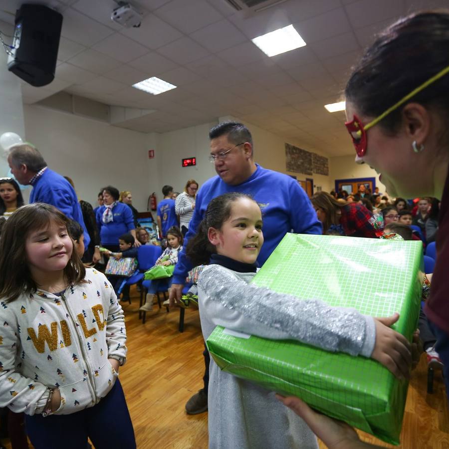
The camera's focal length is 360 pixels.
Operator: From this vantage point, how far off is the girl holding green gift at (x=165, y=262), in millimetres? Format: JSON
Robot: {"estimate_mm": 3947}
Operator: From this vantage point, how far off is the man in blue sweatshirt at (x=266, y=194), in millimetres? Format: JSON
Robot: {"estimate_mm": 1862}
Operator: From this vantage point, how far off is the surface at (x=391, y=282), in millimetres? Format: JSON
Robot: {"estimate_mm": 977}
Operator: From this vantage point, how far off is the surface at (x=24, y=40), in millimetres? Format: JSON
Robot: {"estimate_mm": 3383}
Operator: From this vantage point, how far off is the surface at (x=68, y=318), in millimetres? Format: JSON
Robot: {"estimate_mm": 1451}
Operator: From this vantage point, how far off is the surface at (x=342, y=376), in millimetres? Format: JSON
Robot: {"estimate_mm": 848}
